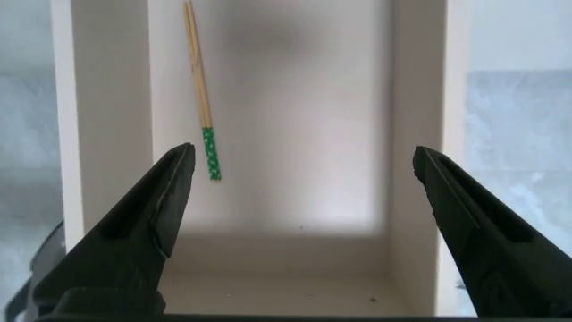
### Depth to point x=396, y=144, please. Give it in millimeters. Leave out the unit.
356

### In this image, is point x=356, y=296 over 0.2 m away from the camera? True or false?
True

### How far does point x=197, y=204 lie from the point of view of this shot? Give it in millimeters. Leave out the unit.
403

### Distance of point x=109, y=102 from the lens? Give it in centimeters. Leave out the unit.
29.4

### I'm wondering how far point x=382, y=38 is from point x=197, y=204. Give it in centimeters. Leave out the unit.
32.9

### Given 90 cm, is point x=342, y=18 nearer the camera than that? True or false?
True

